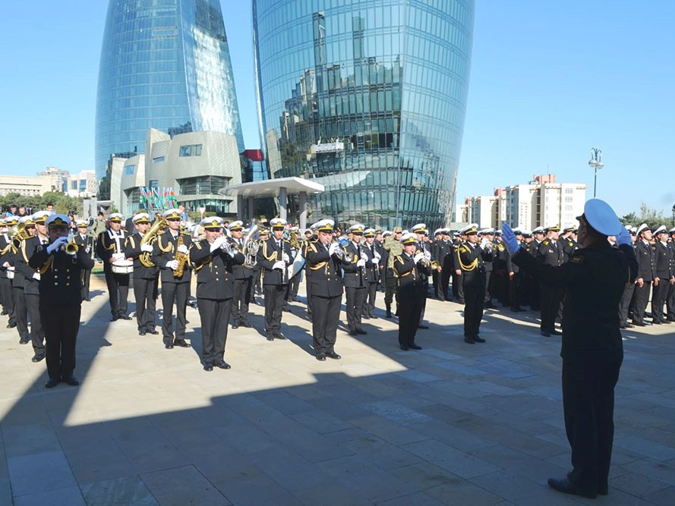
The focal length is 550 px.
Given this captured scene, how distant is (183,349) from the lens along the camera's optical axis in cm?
890

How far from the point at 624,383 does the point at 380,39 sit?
5790 cm

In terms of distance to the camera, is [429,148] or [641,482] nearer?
[641,482]

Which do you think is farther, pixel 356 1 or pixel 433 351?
pixel 356 1

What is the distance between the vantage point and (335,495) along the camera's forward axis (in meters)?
3.84

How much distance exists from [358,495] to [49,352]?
4603mm

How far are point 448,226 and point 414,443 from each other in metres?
66.8

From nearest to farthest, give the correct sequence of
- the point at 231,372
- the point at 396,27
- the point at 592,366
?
the point at 592,366 → the point at 231,372 → the point at 396,27

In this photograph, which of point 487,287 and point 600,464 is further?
point 487,287

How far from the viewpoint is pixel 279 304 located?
1011cm

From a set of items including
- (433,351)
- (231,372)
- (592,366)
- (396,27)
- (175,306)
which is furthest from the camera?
(396,27)

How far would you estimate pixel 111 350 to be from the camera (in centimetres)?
869

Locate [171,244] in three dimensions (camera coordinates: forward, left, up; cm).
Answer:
(986, 294, 15)

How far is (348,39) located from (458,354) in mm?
56715

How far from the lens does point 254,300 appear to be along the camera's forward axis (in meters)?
15.3

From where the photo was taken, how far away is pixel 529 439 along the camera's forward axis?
196 inches

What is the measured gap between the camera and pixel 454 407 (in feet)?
19.6

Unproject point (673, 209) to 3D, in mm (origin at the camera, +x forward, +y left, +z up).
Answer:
(57753, -35093, 4594)

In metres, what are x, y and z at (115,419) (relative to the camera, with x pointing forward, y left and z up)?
(5.43, 2.17, -1.63)

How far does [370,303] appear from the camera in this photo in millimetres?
12950

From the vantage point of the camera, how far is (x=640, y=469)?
14.3ft

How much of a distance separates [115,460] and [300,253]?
6.80 metres

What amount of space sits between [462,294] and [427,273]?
21.5 ft
